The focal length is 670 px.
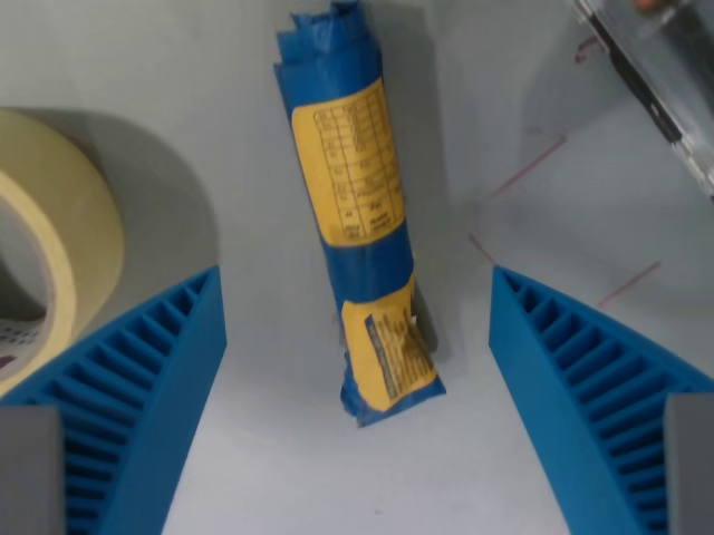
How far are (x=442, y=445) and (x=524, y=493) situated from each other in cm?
4.7

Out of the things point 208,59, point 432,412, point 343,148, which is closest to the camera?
point 343,148

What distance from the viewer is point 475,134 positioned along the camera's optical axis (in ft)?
0.81

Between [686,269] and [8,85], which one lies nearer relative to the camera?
[8,85]

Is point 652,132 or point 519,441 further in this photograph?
point 519,441

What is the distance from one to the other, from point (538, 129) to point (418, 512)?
18.2cm

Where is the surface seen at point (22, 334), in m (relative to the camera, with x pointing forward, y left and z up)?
(0.261, 0.130, -0.023)

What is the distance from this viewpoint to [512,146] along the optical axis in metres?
0.25

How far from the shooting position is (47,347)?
22.6 centimetres

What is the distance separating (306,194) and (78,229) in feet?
0.27

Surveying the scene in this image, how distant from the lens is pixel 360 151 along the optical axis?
21.8 cm

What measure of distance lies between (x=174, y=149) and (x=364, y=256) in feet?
0.27

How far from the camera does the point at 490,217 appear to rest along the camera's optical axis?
0.26 m

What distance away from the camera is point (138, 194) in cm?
25.8

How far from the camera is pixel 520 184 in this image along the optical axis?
0.26 meters

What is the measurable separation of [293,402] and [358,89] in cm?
14.4

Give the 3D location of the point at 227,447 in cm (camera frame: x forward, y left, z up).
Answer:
(30.3, 6.0, -7.7)

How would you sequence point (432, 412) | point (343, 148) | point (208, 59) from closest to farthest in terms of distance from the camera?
1. point (343, 148)
2. point (208, 59)
3. point (432, 412)

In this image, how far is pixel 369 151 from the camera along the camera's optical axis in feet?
0.72

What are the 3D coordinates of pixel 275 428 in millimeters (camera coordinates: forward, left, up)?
(299, 38, -68)

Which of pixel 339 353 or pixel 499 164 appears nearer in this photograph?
pixel 499 164

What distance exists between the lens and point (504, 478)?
1.012 ft

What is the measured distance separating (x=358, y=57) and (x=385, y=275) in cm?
7.4
